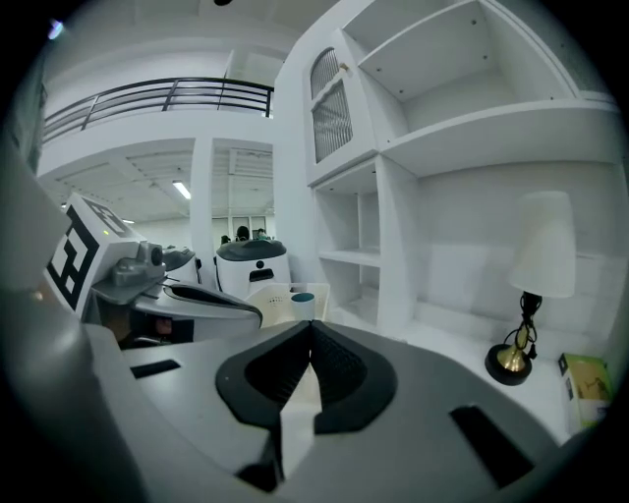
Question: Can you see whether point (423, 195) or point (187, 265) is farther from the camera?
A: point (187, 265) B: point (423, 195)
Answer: A

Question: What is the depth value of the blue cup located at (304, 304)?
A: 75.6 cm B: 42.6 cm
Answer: B

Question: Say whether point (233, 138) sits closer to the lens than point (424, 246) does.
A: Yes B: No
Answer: B

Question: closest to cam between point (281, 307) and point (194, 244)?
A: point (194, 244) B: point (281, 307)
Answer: B

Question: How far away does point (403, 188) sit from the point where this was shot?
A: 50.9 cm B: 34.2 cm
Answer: B

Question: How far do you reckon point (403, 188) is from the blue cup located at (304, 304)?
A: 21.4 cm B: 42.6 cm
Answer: B

